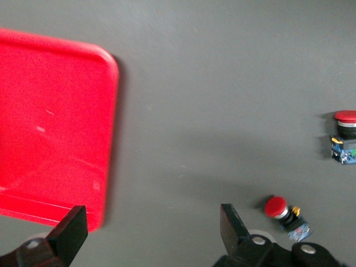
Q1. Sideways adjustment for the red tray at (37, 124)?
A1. Should be 22.5 cm to the left.

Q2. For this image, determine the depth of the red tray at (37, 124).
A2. It's roughly 40.9 cm from the lens.

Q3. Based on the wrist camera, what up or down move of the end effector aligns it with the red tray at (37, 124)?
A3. Moving 5.6 cm up aligns it.

